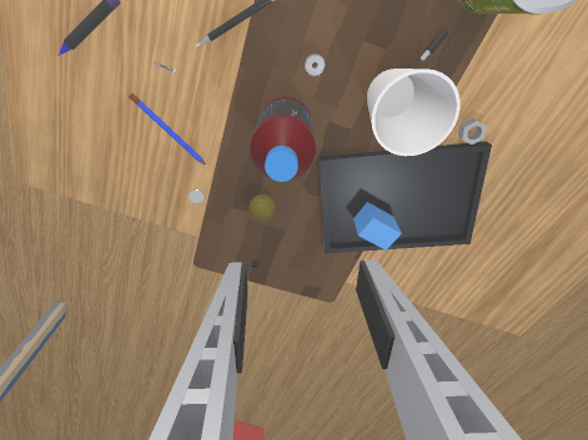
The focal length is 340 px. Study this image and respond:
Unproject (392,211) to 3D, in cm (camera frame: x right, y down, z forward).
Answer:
(13.8, -1.2, 48.6)

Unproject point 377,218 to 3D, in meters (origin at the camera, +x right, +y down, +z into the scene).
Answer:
(0.108, -0.002, 0.446)

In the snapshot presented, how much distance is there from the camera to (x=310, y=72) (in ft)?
1.25

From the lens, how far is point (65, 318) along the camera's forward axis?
6.383ft

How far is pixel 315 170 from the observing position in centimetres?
45.7

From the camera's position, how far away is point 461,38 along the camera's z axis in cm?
37.8

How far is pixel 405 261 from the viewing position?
1.760 feet

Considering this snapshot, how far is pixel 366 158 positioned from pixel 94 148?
0.36 metres

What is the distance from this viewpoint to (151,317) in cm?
193.2

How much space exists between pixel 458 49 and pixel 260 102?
0.747 feet

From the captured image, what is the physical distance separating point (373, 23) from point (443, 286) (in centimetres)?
40.4

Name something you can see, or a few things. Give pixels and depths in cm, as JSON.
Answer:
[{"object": "pen", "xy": [241, 16], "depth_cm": 35.9}, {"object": "bottle", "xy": [284, 140], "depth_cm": 31.7}, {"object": "block", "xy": [376, 226], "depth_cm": 44.5}, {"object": "plug", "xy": [435, 44], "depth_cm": 37.3}, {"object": "cup", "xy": [412, 110], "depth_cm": 40.0}, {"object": "gear", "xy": [311, 61], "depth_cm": 37.5}]

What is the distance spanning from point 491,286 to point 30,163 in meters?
0.71

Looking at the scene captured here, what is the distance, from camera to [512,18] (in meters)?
0.37

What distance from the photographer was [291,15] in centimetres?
36.6
